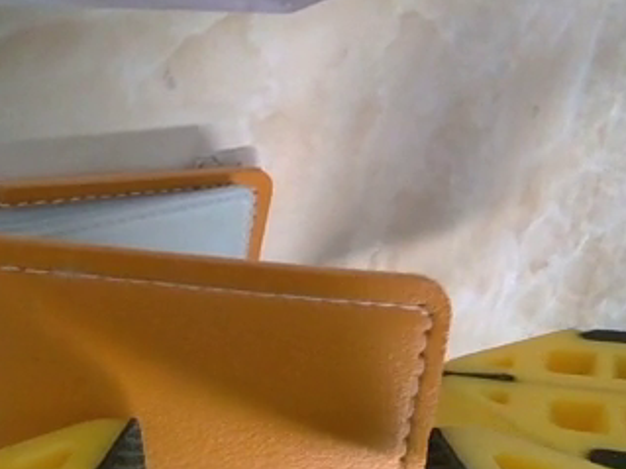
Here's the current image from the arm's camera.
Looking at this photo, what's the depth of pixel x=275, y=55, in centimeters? 15.0
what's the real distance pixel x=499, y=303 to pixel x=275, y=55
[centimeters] 18.1
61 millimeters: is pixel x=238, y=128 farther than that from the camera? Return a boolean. True
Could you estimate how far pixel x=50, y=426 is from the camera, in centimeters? 9.4
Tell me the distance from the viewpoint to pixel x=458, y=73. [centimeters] 21.1
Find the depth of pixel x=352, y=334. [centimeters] 9.0
